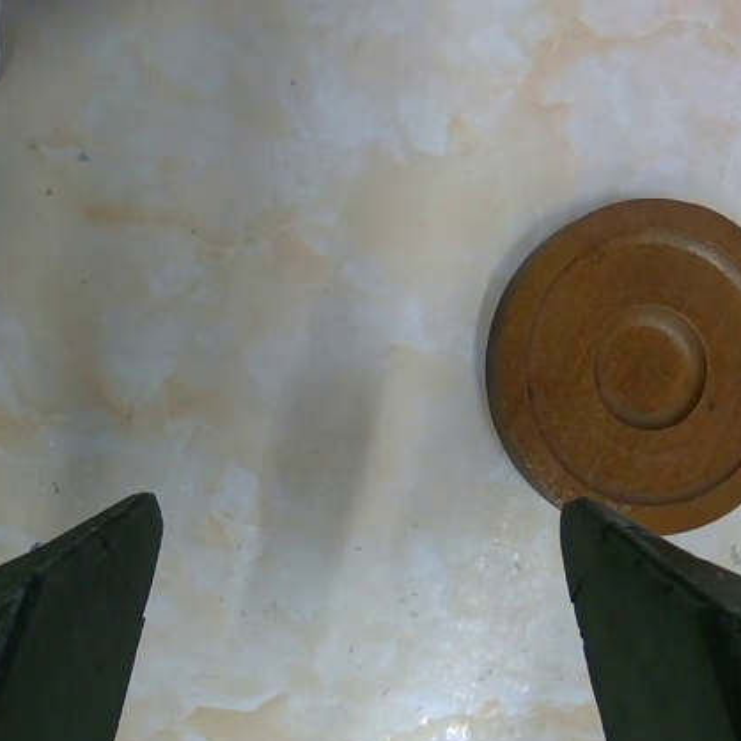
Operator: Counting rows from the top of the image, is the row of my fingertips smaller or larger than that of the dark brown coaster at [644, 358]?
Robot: larger
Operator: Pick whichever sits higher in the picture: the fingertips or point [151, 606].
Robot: the fingertips
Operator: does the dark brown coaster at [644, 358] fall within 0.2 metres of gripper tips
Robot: yes
